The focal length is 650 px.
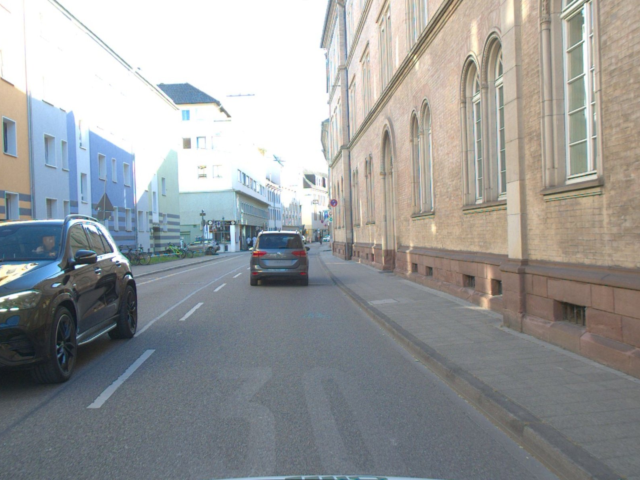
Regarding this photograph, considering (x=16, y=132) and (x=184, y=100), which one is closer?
(x=16, y=132)

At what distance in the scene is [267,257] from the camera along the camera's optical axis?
60.9 ft

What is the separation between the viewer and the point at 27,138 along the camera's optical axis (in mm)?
26747

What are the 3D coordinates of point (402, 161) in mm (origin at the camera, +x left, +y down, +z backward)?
(-2557, -2342, -20197)

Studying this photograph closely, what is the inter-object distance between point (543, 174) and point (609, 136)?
1750mm

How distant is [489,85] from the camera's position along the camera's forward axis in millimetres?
11664

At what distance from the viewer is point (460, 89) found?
1333cm

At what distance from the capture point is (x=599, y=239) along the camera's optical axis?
704 centimetres

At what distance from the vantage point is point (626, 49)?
20.8ft

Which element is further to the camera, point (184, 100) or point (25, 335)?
point (184, 100)

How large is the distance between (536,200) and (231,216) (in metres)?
62.2

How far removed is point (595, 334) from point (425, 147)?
10563 mm

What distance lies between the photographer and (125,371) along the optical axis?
281 inches

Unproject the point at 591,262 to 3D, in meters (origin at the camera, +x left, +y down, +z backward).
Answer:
(-3.01, 0.24, -7.23)

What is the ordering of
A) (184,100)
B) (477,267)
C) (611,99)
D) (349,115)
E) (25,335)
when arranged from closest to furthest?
(25,335) → (611,99) → (477,267) → (349,115) → (184,100)

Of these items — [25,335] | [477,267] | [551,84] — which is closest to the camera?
[25,335]

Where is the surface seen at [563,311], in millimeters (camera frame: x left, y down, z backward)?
(-2954, 826, -7948)

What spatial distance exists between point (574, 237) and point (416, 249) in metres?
10.6

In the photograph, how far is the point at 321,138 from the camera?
7983cm

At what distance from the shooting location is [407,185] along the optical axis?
760 inches

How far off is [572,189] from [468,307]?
177 inches

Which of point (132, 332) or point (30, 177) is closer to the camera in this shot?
point (132, 332)

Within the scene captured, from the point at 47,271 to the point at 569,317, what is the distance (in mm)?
6057
